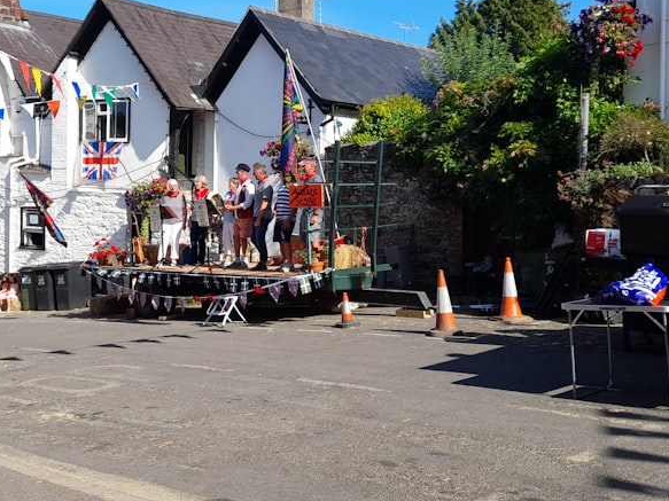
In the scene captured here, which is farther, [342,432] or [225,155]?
[225,155]

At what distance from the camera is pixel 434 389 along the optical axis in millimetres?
8580

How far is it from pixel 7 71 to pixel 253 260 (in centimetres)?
1397

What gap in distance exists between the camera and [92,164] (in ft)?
81.8

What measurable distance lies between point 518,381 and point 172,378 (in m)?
3.41

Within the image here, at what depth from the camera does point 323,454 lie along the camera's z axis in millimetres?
6503

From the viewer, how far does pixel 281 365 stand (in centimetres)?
1034

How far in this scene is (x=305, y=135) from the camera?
67.7ft

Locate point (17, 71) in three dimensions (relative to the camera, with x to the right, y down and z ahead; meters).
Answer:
(-9.13, -5.15, 26.83)

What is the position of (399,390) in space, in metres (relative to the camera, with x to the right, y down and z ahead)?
(0.57, 1.23, 8.59)

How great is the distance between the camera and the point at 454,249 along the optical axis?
62.3ft

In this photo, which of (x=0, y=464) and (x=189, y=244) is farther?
(x=189, y=244)

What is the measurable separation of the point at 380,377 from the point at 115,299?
987cm

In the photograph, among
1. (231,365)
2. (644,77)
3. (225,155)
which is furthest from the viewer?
(225,155)

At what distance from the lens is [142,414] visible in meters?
8.01

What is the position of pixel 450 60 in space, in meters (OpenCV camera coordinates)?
(2.65, -4.36, 21.69)

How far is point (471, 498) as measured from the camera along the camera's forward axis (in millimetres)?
5468

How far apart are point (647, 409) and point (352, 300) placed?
880 centimetres

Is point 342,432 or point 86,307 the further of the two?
point 86,307

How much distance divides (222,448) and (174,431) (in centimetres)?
72

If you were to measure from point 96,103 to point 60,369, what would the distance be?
15.2m

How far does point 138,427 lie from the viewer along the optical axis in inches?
298

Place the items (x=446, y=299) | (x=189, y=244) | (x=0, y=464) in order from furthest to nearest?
1. (x=189, y=244)
2. (x=446, y=299)
3. (x=0, y=464)
